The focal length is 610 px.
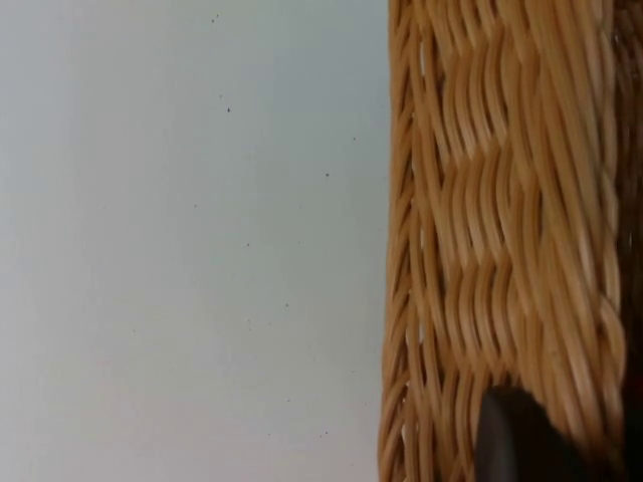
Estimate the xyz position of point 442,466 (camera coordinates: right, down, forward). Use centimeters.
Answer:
(2.9, 5.2, 15.2)

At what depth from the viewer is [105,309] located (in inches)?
9.02

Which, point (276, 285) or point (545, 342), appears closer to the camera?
point (545, 342)

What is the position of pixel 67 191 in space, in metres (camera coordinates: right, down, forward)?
(-0.096, -0.023, 0.232)

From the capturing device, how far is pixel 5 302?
0.217 metres

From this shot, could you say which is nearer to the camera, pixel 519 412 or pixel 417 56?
pixel 519 412

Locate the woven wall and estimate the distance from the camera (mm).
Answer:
(503, 221), 135 mm

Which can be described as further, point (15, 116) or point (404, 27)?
point (15, 116)

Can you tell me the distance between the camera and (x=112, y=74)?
0.248 meters

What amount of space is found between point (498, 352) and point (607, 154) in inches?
1.89

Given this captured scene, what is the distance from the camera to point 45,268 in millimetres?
224

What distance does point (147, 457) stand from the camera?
8.84 inches

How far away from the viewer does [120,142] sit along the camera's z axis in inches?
9.59

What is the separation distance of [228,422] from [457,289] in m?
0.127

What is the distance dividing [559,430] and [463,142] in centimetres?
7.6

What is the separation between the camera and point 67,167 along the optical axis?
234mm

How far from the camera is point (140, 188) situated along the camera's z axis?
0.243m

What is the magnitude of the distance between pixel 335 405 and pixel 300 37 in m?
0.166
